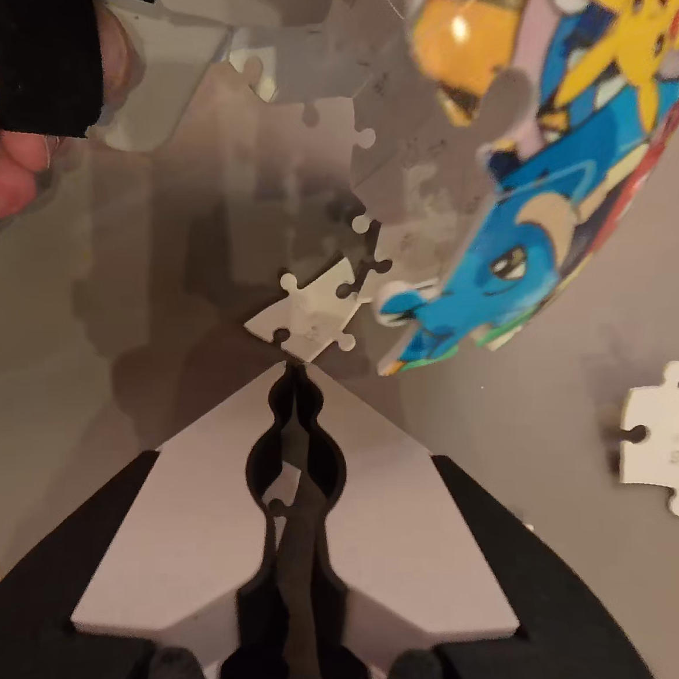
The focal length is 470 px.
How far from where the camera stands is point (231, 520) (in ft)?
0.243

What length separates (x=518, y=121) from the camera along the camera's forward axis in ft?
0.150

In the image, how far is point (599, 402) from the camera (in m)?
0.145

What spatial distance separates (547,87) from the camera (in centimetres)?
4.6

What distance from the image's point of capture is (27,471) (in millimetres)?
150

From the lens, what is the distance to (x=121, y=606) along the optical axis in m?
0.058

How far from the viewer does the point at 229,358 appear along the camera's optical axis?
0.521 ft

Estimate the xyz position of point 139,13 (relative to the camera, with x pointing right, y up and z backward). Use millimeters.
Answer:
(-46, 71, -115)

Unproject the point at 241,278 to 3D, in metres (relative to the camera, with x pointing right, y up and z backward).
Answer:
(-0.036, 0.019, -0.169)

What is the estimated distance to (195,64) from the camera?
12.9cm

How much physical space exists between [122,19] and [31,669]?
0.426ft

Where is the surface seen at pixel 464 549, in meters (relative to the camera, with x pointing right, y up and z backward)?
(0.020, -0.035, -0.073)

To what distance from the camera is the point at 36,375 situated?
162 mm
